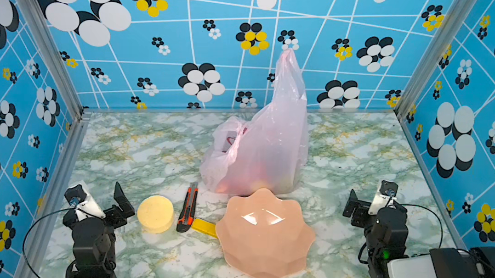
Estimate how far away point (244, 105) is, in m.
1.263
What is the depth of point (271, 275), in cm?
81.4
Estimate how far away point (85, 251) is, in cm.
58.9
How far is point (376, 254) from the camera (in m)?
0.722
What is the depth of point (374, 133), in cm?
115.8
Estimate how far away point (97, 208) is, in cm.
70.4
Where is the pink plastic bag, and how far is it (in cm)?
(264, 151), 90.1 cm
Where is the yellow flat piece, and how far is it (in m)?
(201, 226), 0.938 m
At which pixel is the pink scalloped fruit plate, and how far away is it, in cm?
(263, 235), 92.7 cm
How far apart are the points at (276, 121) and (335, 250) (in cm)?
38.1
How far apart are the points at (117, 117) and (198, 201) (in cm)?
46.2
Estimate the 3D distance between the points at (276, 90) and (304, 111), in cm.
9.1
